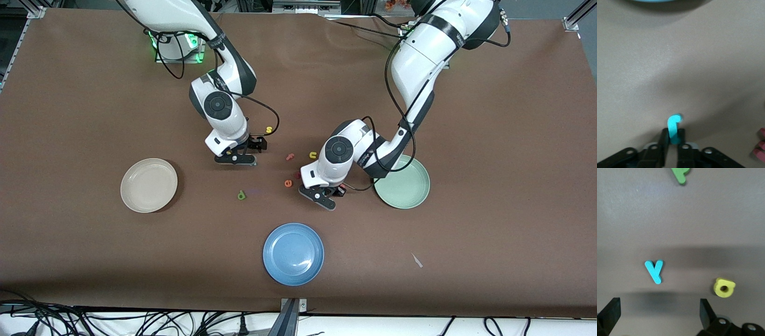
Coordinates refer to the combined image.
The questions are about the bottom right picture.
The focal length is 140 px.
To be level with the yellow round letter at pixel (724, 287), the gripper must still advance 1 in.
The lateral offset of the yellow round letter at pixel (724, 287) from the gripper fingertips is 3 in right.
